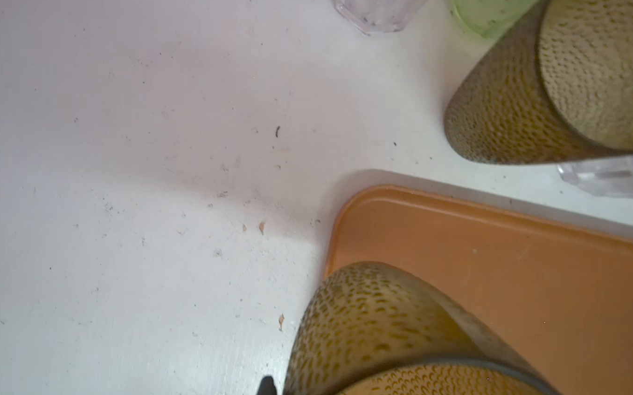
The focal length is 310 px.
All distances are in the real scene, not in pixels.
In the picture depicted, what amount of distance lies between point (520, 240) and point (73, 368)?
0.322 meters

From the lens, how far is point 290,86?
22.2 centimetres

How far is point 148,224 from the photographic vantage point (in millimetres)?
207

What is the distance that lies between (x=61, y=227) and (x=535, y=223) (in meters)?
0.325

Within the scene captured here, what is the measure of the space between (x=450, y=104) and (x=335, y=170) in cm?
8.4

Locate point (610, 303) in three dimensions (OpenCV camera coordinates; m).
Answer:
(0.199, 0.069, 0.234)

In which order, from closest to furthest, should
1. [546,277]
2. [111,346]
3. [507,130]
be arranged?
1. [507,130]
2. [111,346]
3. [546,277]

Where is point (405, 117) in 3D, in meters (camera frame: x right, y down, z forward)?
(0.060, -0.051, 0.229)

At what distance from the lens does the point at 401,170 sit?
0.227m

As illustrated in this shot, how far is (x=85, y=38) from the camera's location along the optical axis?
21.0 cm

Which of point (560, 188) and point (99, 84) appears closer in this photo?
point (99, 84)

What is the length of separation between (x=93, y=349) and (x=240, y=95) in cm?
19.6

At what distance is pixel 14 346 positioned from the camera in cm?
19.3

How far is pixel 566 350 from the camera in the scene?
0.228 m

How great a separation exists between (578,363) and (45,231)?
0.379 meters

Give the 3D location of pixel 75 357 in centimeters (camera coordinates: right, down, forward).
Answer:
(-17.0, 10.5, 19.7)

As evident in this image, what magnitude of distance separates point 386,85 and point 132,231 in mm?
201

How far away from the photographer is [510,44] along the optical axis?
0.496ft

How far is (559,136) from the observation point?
139 mm

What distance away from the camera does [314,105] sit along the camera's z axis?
0.732ft

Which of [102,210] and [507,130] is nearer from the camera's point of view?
[507,130]

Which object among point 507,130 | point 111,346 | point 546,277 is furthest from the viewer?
point 546,277
